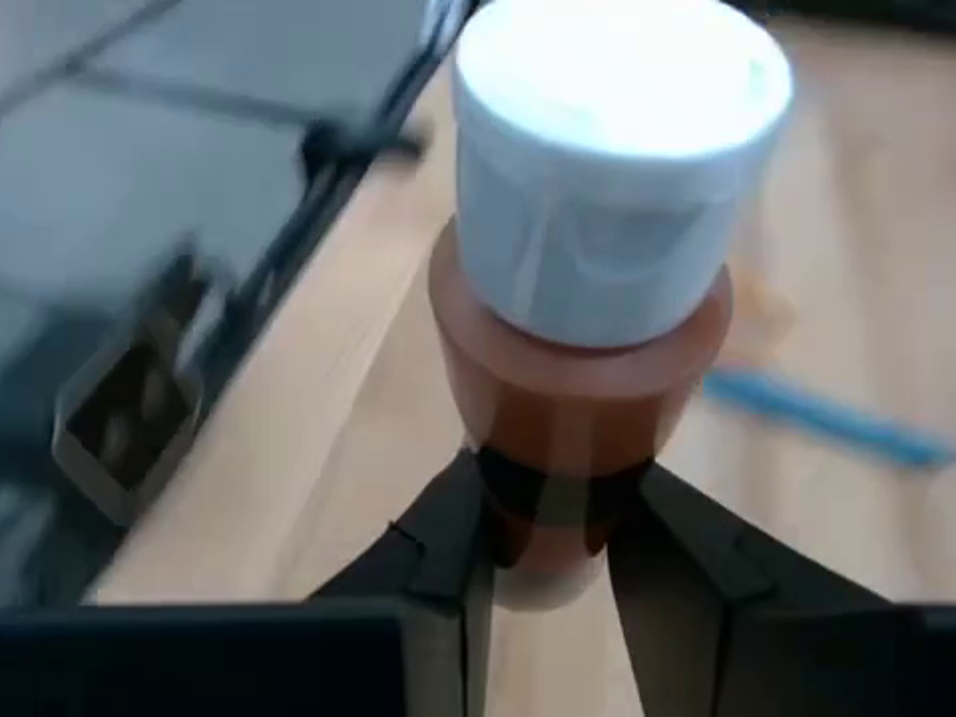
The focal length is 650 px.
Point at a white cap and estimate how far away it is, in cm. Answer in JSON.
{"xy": [624, 92], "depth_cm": 4.7}
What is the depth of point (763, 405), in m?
0.227
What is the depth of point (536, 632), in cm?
17.4
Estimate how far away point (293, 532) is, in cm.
19.1
